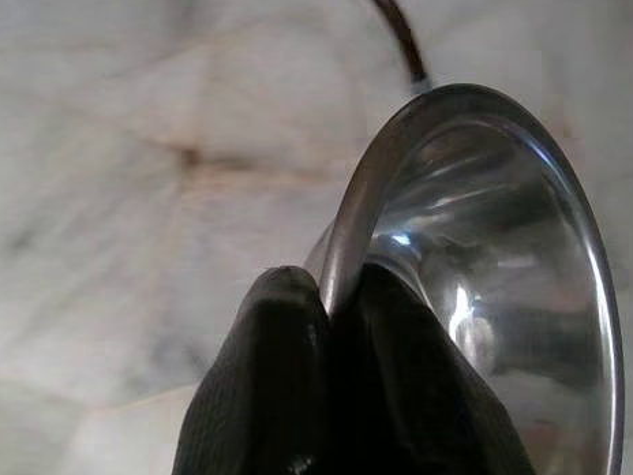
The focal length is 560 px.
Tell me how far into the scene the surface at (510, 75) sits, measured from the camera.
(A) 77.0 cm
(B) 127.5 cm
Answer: A
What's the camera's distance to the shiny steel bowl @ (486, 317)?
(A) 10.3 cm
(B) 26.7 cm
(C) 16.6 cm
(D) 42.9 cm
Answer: C
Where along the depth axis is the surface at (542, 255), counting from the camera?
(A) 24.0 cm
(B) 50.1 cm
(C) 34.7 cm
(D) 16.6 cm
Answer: D
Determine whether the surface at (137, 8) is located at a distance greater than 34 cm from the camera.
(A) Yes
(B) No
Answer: A
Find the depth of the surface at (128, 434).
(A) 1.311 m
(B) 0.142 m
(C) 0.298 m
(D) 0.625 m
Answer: D
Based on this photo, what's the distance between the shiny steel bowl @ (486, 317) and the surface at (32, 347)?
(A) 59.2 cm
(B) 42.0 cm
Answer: A
